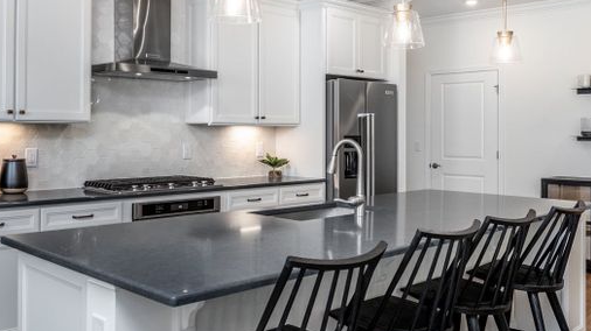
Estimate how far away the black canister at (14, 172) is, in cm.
393.9
